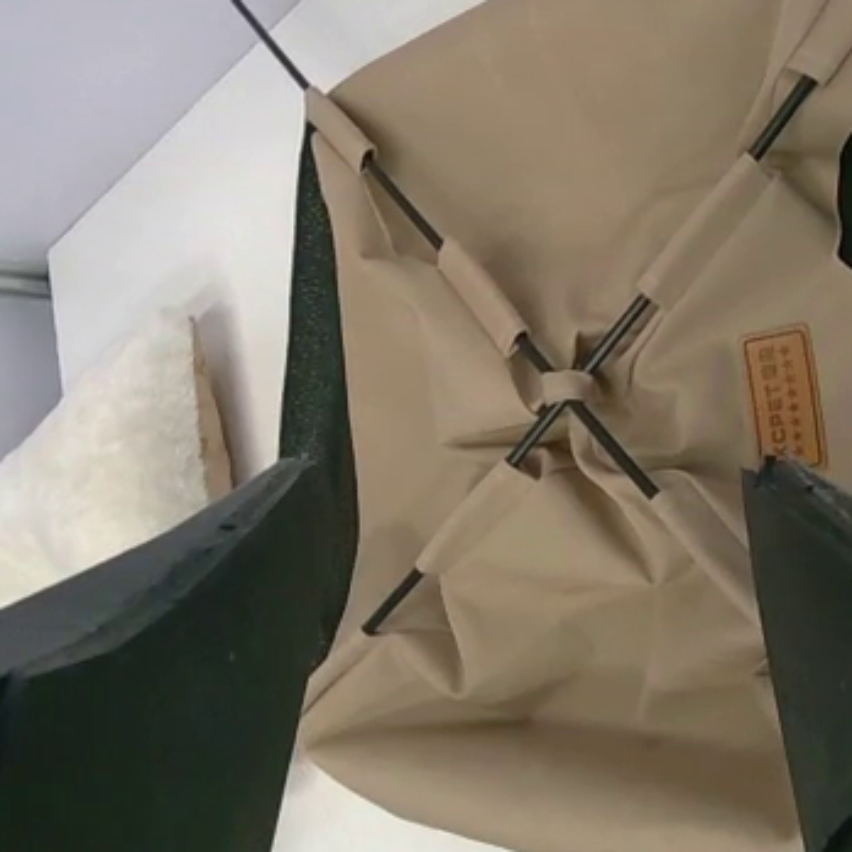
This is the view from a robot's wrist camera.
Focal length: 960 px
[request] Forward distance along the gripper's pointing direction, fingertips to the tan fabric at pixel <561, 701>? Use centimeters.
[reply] Roughly 8.3 centimeters ahead of the tips.
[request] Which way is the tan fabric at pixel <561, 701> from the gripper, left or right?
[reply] I'd say right.
